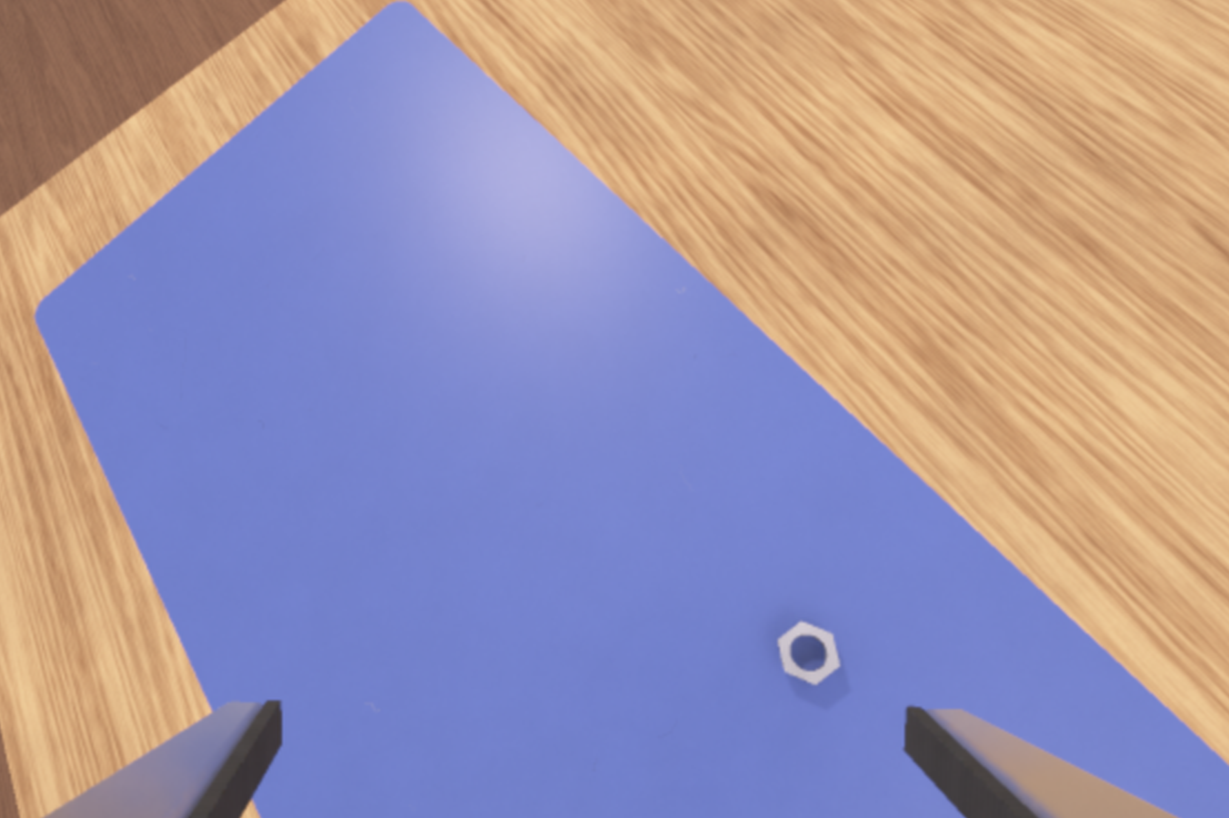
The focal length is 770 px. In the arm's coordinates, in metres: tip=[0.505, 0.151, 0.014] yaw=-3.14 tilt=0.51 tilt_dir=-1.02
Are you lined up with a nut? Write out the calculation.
Nut: at (825, 643)
Spot straight below the gripper: (673, 699)
Offset right in the image ≈ 0.038 m
Offset up in the image ≈ 0.014 m
Image right, in the arm's axes = (cos(yaw), sin(yaw)) = (cos(-3.14), sin(-3.14)) = (-1.000, -0.002)
Image up, in the arm's axes = (-sin(yaw), cos(yaw)) = (0.002, -1.000)
Move = offset right * image right + offset up * image up = 0.038 * (-1.000, -0.002) + 0.014 * (0.002, -1.000) = (-0.038, -0.014) m
Target = tip + move = (0.505, 0.151) + (-0.038, -0.014) = (0.467, 0.137) m
Distance to move = sqrt((-0.038)^2 + (-0.014)^2) = 0.040 m
Lined up (within 0.02 m)? 0.040 >= 0.02, so no
